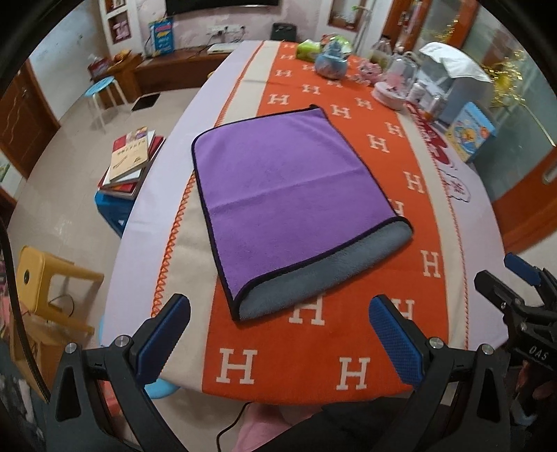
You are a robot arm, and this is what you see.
- Estimate depth: the surface at (257, 207). Answer in mm.
- approximately 302 mm
- Depth estimate for the surface at (431, 222), please. Answer in mm.
- approximately 334 mm
- What's the camera-distance offset of the surface at (100, 216) beyond the surface at (243, 164)? Answer in mm.
- approximately 729 mm
